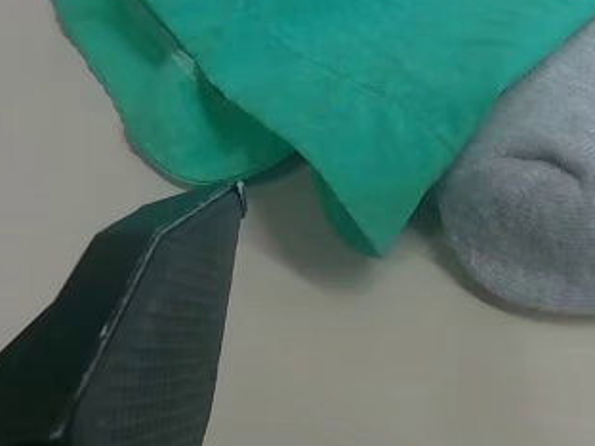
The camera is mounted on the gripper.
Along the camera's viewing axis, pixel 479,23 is 18.5 cm out.
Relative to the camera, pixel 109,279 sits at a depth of 7.2 cm.
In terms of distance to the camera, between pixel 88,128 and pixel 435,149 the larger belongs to pixel 88,128.
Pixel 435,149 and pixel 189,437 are 10.0 cm apart.
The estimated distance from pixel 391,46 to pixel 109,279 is 13.5 cm.
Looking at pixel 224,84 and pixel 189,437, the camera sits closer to pixel 189,437.
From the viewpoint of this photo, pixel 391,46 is 19.1 cm away.
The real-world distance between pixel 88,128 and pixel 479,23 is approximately 11.3 cm.
